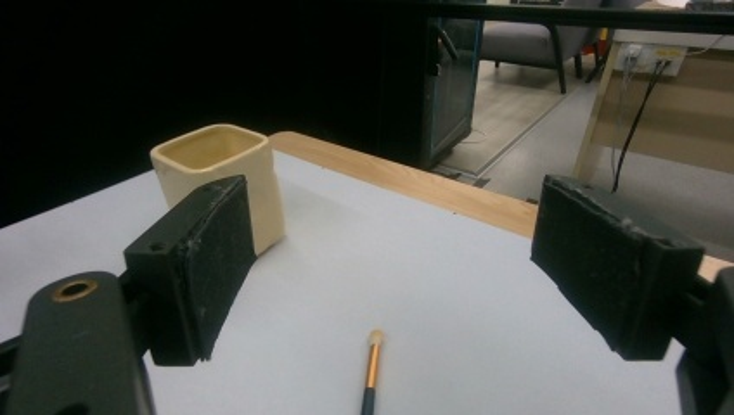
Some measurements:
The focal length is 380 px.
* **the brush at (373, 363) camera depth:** 10.3 in
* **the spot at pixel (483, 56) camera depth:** 126.3 in
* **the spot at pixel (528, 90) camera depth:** 123.0 in
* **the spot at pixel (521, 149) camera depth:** 86.1 in
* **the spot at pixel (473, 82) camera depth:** 81.3 in
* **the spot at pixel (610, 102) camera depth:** 51.3 in
